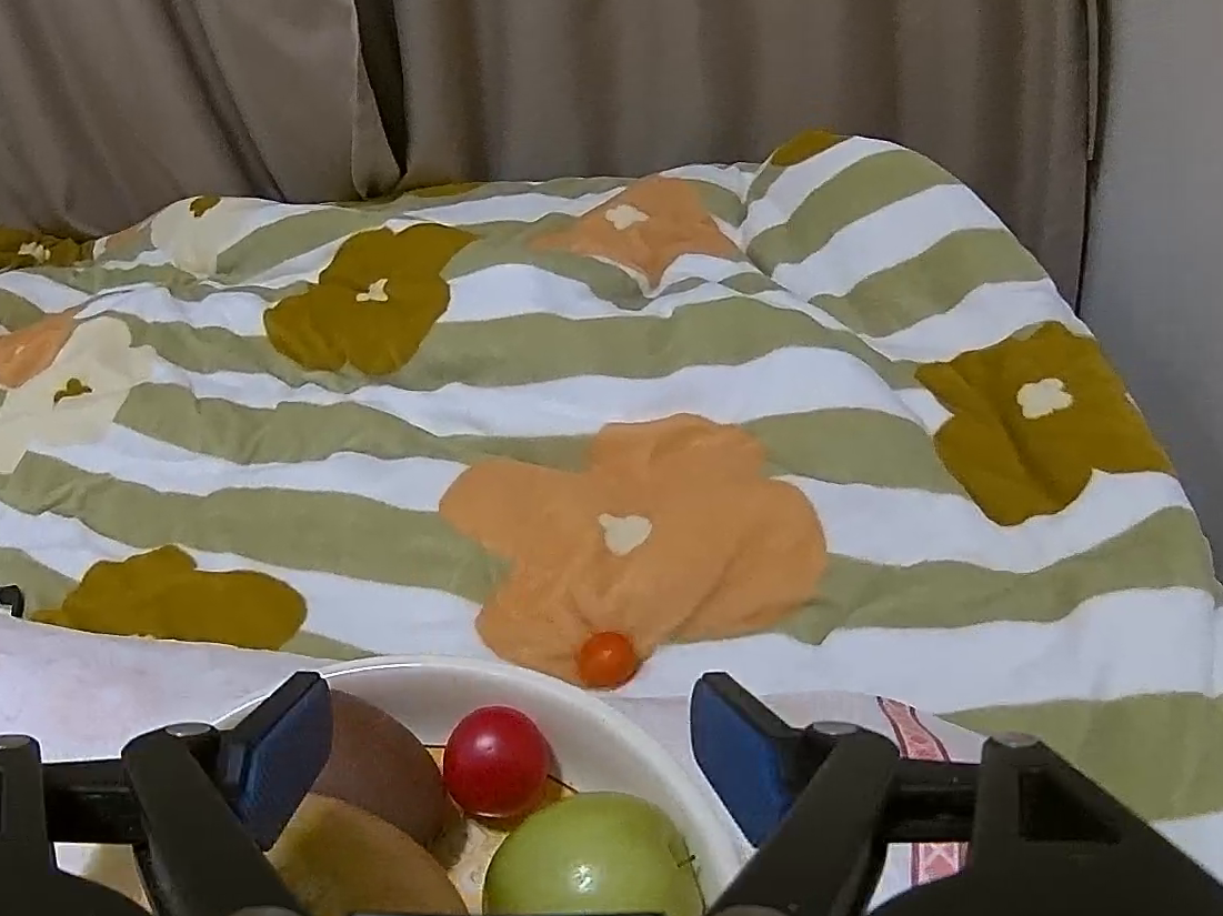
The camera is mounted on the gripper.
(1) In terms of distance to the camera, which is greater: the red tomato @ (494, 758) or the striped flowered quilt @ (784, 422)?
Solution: The striped flowered quilt.
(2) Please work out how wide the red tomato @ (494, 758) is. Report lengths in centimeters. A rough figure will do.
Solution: ~3 cm.
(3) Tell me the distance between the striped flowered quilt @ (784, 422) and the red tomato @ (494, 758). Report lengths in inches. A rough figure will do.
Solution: ~18 in.
